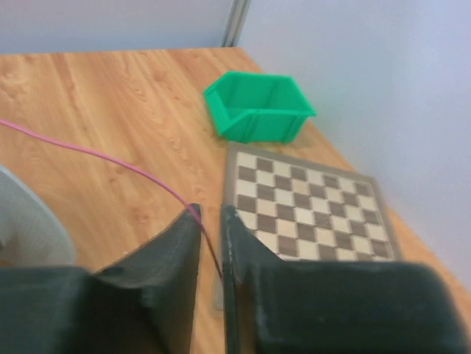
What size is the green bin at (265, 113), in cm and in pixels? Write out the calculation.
True size ~ 19.1 cm
Edges: (208, 107), (311, 107)
Apparent size = 311 - 208 = 103 px
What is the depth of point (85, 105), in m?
0.545
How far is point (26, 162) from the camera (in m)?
0.440
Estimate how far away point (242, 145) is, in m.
0.549
